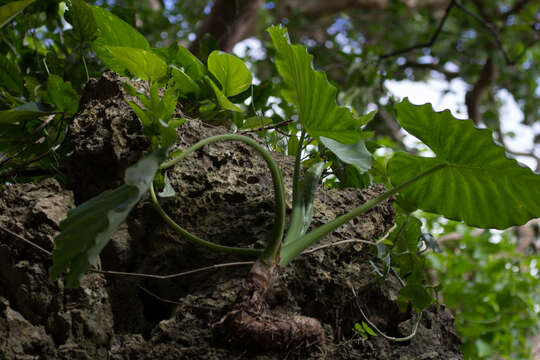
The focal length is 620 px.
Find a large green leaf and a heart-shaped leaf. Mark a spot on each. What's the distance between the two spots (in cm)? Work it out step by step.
Large green leaf: pixel (99, 221), depth ≈ 89.8 cm
Heart-shaped leaf: pixel (312, 93), depth ≈ 109.6 cm
Difference in the image plane ≈ 38.6 cm
Depth difference = 109.6 − 89.8 = 19.8 cm
Total distance = √(difference in the image plane² + depth difference²) = √(38.6² + 19.8²) = 43.4 cm
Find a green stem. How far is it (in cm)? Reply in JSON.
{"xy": [343, 219], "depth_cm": 107.7}
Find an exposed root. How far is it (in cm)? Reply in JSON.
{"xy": [266, 324], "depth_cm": 98.9}
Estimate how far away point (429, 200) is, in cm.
127.2
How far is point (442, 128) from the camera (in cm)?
115.7
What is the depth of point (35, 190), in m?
1.138
